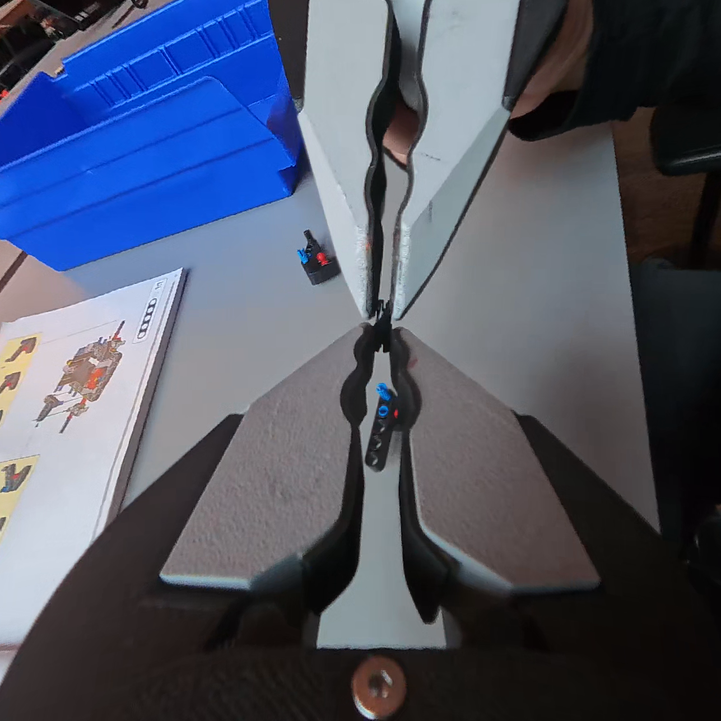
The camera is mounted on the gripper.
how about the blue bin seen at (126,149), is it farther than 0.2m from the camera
Yep.

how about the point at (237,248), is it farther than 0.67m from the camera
Nope.

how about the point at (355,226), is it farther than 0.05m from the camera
Yep.

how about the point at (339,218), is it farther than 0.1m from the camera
Yep.

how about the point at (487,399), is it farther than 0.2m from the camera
Nope.

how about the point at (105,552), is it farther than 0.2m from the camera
Nope.

